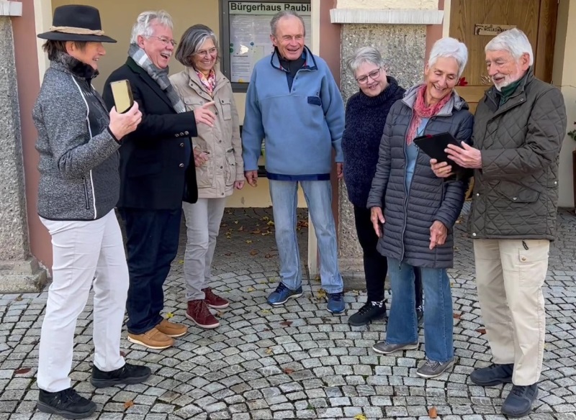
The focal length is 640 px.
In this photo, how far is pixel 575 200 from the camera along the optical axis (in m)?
7.20

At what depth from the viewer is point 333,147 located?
4.68 meters

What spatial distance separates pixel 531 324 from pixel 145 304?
2269 mm

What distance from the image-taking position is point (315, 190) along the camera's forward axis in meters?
4.59

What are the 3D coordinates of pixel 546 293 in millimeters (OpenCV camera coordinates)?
(2024, 658, 4992)

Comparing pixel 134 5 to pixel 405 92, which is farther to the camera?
pixel 134 5

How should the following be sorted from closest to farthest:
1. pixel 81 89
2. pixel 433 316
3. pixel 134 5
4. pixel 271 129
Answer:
pixel 81 89
pixel 433 316
pixel 271 129
pixel 134 5

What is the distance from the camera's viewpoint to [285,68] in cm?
441

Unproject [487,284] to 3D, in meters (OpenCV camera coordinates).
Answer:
(1.10, 0.41, 3.53)

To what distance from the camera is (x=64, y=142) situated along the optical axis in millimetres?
2979

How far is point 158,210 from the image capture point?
3863mm

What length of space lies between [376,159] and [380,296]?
1022mm

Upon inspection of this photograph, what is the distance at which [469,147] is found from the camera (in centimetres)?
314

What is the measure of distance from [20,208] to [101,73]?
2.51 metres

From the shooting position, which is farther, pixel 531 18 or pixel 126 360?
pixel 531 18

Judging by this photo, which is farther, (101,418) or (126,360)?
(126,360)

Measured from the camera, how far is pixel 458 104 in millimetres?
3426

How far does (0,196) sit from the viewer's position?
4914mm

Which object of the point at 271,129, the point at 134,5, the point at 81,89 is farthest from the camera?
the point at 134,5

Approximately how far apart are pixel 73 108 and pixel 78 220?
0.54 m

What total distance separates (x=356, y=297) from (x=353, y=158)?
4.37 ft

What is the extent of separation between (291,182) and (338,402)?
1.73 meters

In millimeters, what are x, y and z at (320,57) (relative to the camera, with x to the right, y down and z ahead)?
(230, -1093, 4570)
